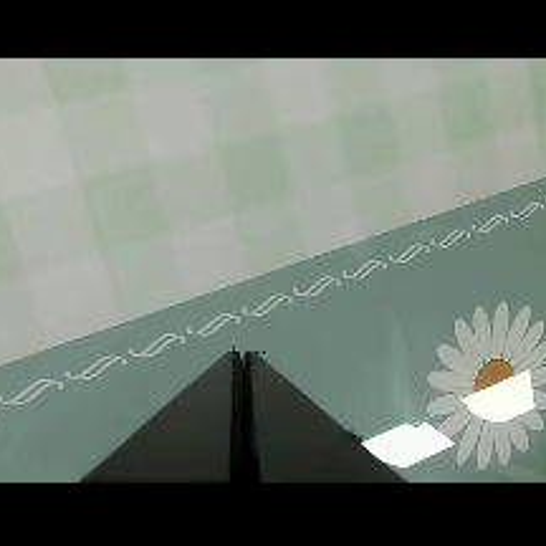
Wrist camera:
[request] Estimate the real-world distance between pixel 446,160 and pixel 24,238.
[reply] My estimate is 267 millimeters.
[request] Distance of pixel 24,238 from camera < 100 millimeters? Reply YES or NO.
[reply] NO
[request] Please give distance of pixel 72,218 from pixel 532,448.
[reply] My estimate is 370 millimeters.
